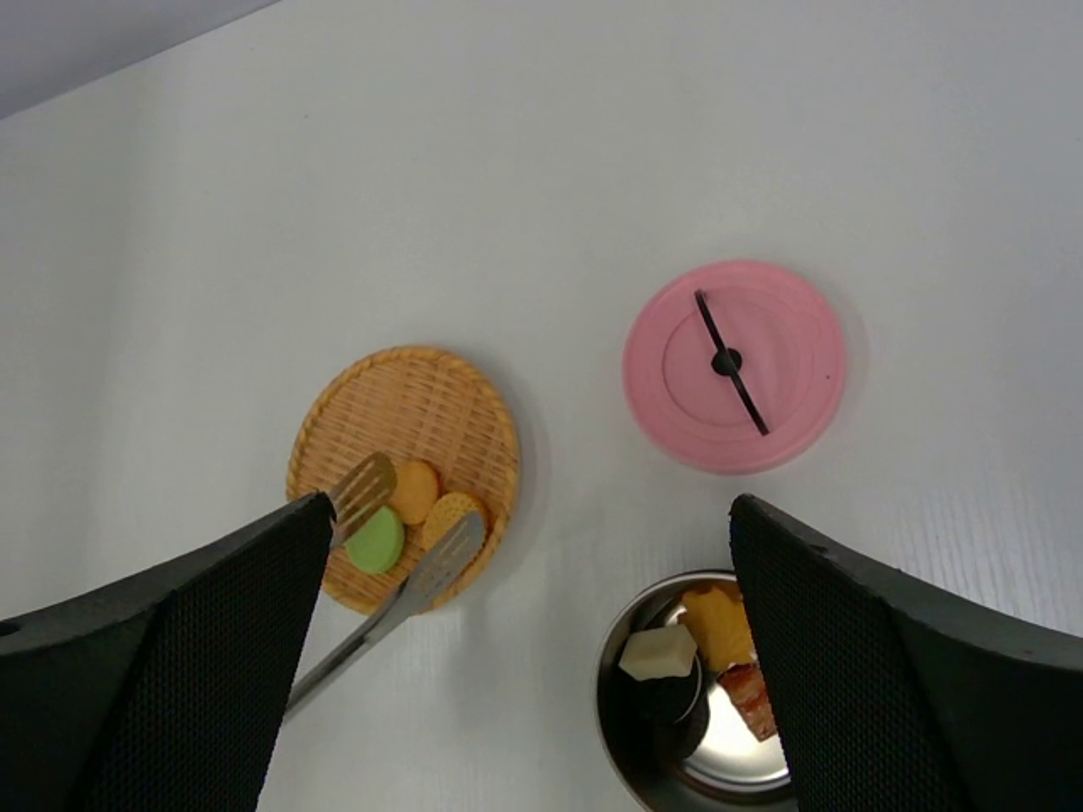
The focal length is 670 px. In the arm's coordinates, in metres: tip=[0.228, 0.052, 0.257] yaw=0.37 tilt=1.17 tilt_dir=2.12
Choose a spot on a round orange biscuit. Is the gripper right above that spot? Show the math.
Round orange biscuit: pixel (415, 494)
Where the gripper would land: (698, 554)
Gap right in the image: about -0.177 m
Gap up in the image: about 0.041 m
Image right, in the arm's axes = (cos(yaw), sin(yaw)) = (cos(0.37), sin(0.37)) = (0.932, 0.362)
Image up, in the arm's axes = (-sin(yaw), cos(yaw)) = (-0.362, 0.932)
Move = gap right * image right + gap up * image up = -0.177 * (0.932, 0.362) + 0.041 * (-0.362, 0.932) = (-0.180, -0.026) m
Goal = tip + move = (0.228, 0.052) + (-0.180, -0.026) = (0.048, 0.026) m
Length of the move = sqrt((-0.180)^2 + (-0.026)^2) = 0.182 m
Lined up (within 0.02 m)? 0.182 >= 0.02, so no
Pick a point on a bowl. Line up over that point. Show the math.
Bowl: pixel (735, 770)
Where the gripper would land: (698, 554)
Gap right in the image: about 0.014 m
Gap up in the image: about -0.108 m
Image right, in the arm's axes = (cos(yaw), sin(yaw)) = (cos(0.37), sin(0.37)) = (0.932, 0.362)
Image up, in the arm's axes = (-sin(yaw), cos(yaw)) = (-0.362, 0.932)
Move = gap right * image right + gap up * image up = 0.014 * (0.932, 0.362) + (-0.108) * (-0.362, 0.932) = (0.052, -0.096) m
Goal = tip + move = (0.228, 0.052) + (0.052, -0.096) = (0.280, -0.044) m
Length of the move = sqrt(0.052^2 + (-0.096)^2) = 0.109 m
Lined up before moving (within 0.02 m)? 0.109 >= 0.02, so no
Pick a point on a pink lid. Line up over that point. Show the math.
Pink lid: pixel (772, 317)
Where the gripper would land: (698, 554)
Gap right in the image: about 0.052 m
Gap up in the image: about 0.130 m
Image right, in the arm's axes = (cos(yaw), sin(yaw)) = (cos(0.37), sin(0.37)) = (0.932, 0.362)
Image up, in the arm's axes = (-sin(yaw), cos(yaw)) = (-0.362, 0.932)
Move = gap right * image right + gap up * image up = 0.052 * (0.932, 0.362) + 0.130 * (-0.362, 0.932) = (0.001, 0.140) m
Goal = tip + move = (0.228, 0.052) + (0.001, 0.140) = (0.229, 0.192) m
Length of the move = sqrt(0.001^2 + 0.140^2) = 0.140 m
Lined up before moving (within 0.02 m)? 0.140 >= 0.02, so no
